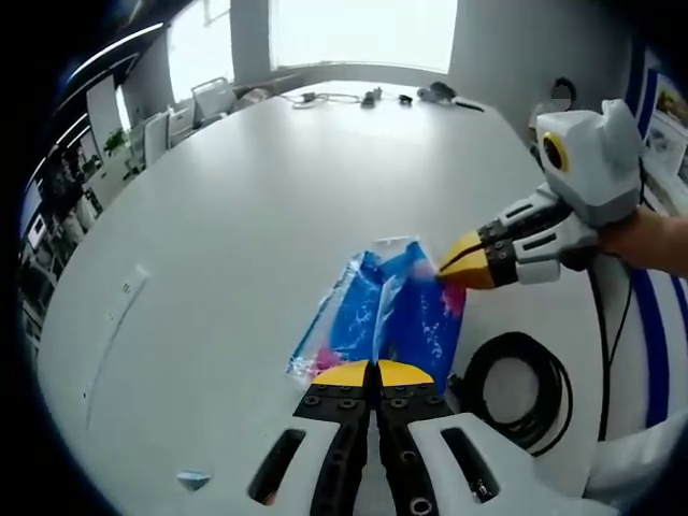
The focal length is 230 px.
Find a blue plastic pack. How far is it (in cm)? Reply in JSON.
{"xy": [388, 309], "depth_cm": 14.1}
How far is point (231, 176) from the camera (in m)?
0.327
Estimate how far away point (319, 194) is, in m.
0.285
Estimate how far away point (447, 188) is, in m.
0.305
